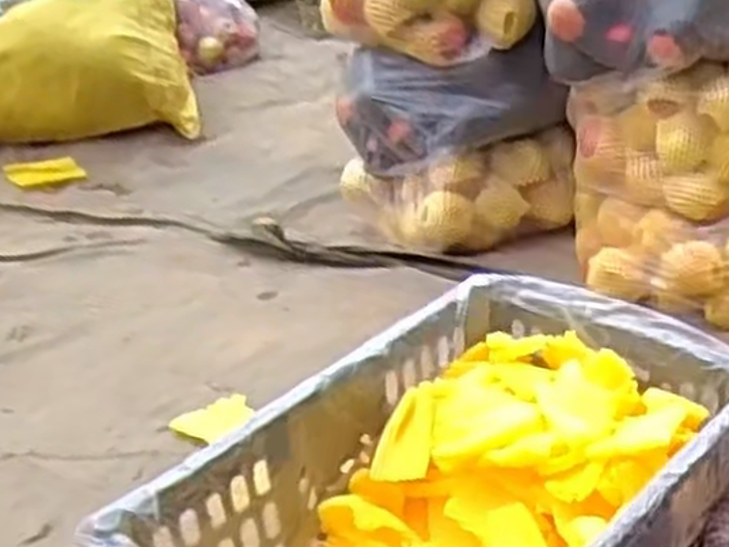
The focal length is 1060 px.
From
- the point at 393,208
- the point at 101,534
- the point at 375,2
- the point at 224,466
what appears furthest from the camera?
the point at 393,208

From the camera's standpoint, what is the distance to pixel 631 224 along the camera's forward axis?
159.4 centimetres

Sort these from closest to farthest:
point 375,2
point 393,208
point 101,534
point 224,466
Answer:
point 101,534
point 224,466
point 375,2
point 393,208

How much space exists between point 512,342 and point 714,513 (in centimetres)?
26.9

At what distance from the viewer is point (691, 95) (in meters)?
1.506

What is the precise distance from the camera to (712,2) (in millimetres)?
1427

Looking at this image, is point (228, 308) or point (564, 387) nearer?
point (564, 387)

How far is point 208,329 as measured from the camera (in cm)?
167.0

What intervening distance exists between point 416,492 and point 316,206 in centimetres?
110.8

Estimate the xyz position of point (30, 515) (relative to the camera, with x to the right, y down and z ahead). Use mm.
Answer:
(-388, 293, 1373)

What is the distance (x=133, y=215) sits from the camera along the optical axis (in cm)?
219.5

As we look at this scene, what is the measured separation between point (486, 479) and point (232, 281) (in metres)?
0.916

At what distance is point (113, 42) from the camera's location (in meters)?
2.398

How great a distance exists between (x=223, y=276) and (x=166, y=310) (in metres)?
0.119

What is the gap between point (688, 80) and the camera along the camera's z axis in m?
1.511

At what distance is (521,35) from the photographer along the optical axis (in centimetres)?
166.8

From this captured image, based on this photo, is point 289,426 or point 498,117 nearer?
point 289,426

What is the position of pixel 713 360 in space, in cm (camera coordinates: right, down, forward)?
(32.4, 8.0, 94.5)

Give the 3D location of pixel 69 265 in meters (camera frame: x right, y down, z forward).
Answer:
(-0.481, -0.009, 1.950)

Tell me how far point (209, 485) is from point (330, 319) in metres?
0.766

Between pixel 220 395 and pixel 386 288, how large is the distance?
335mm

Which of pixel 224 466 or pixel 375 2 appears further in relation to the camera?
pixel 375 2

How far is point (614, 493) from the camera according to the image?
0.895m
